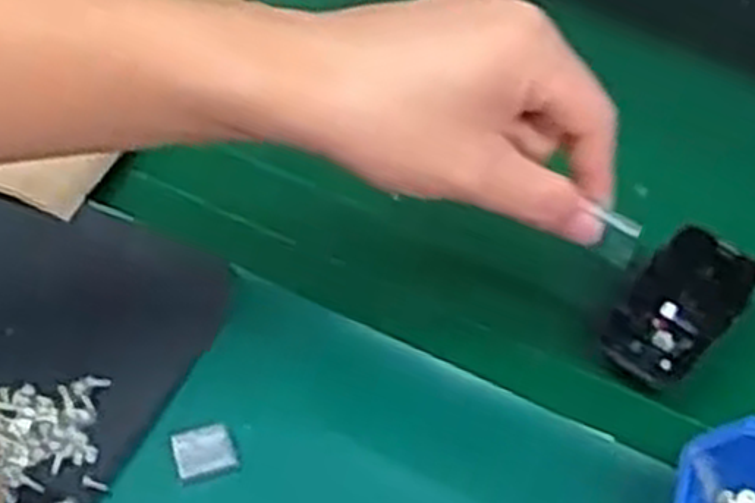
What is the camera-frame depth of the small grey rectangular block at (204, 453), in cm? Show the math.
Edge pixels: (172, 460), (235, 446)
Physical size across the line of sight ≈ 2.5 cm
Size in pixels = √((235 - 172)² + (460 - 446)²) = 65 px
Focal length ≈ 1140 px
Depth = focal length × physical size / size in pixels = 1140 × 2.5 / 65 = 43.8 cm
